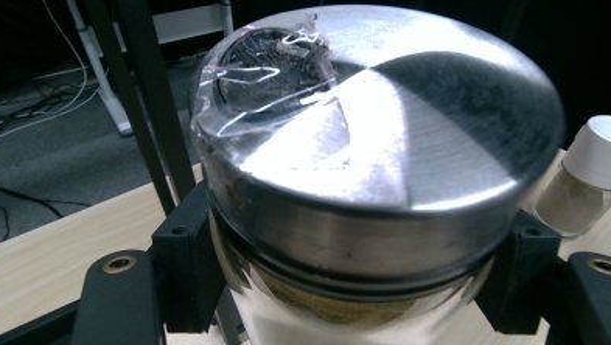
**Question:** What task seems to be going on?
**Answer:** The gripper seems to be grasping or positioning around a metal-topped jar.

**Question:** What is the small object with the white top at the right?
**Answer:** A small capped jar or bottle

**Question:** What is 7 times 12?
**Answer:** 84

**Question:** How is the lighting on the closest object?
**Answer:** Bright, with shiny reflections

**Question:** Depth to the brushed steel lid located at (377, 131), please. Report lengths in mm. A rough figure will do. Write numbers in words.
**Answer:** Fifty-nine millimetres.

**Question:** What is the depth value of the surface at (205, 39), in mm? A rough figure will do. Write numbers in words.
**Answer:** Two thousand one hundred seventy-three millimetres.

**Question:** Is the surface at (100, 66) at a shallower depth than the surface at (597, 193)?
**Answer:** Nope.

